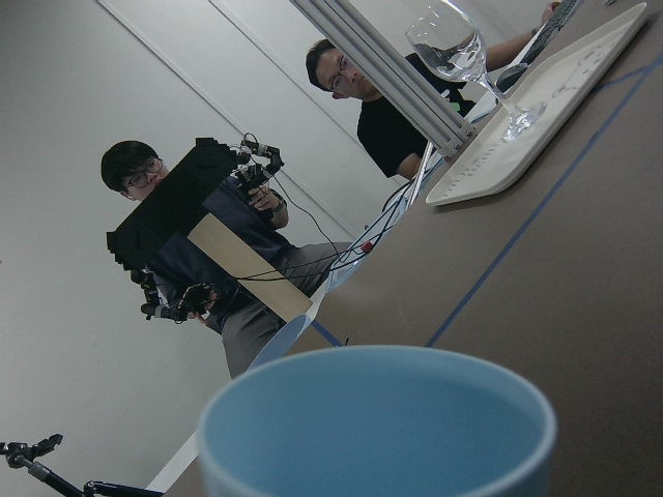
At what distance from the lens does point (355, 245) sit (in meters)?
1.356

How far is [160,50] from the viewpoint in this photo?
102.96 inches

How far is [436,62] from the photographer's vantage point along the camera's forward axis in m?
0.622

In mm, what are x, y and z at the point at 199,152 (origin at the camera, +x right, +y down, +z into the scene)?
(-371, -275, 1347)

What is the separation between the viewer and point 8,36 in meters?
2.462

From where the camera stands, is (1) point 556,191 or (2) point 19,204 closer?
(1) point 556,191

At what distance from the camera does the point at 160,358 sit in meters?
2.588

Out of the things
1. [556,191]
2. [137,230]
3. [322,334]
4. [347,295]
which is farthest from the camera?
[137,230]

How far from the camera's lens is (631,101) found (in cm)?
44.3

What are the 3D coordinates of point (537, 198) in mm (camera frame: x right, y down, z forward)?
(194, -50, 456)

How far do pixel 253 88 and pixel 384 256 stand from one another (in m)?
2.255

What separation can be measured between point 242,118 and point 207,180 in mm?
1464

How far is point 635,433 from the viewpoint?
0.209m

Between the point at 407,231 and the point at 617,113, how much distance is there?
1.112ft

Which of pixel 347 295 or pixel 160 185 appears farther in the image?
pixel 160 185

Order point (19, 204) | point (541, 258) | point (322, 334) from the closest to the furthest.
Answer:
point (541, 258)
point (322, 334)
point (19, 204)

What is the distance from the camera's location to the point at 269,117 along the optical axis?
2741mm

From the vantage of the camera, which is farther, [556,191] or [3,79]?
[3,79]

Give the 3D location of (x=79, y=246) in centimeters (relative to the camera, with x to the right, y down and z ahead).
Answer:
(-131.7, -2.2, 250.9)

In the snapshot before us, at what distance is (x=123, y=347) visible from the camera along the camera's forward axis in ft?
8.347

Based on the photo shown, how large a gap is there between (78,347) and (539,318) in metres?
2.651

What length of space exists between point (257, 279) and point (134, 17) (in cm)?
200.6

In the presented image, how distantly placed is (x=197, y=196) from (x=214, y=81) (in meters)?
1.567
